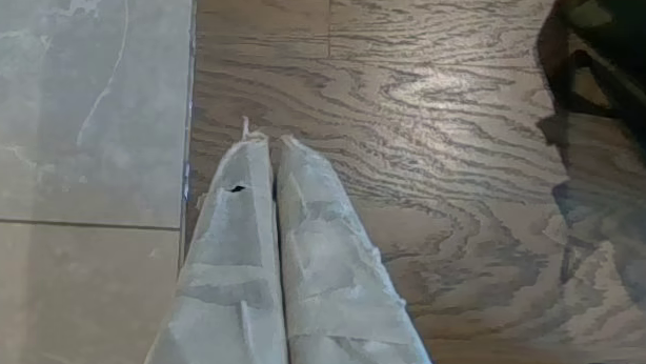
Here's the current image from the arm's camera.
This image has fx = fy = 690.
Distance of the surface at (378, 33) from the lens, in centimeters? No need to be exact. 66
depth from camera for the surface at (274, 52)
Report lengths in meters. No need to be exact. 0.65
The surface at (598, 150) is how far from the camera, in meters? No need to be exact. 0.68
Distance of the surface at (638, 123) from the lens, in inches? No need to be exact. 26
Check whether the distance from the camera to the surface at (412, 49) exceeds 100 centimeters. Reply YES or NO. NO
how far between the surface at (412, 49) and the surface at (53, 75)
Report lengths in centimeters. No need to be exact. 34
